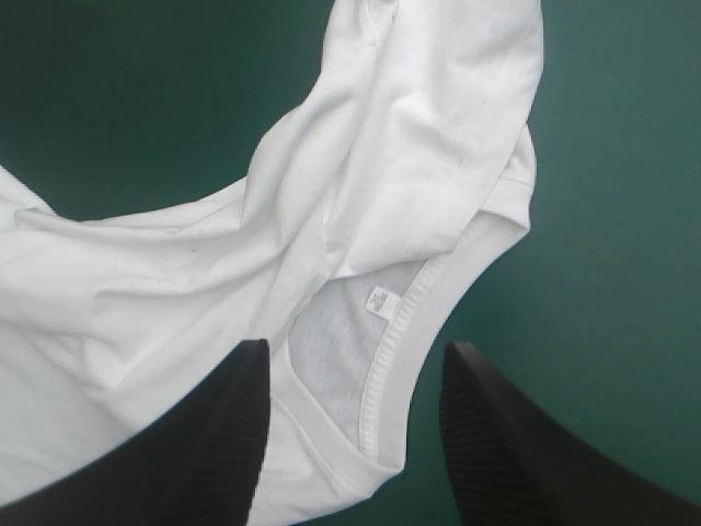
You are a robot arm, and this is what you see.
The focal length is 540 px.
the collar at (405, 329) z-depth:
29.4 cm
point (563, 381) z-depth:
28.1 cm
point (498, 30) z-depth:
28.5 cm
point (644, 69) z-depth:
27.4 cm
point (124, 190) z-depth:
33.2 cm
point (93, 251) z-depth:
33.1 cm
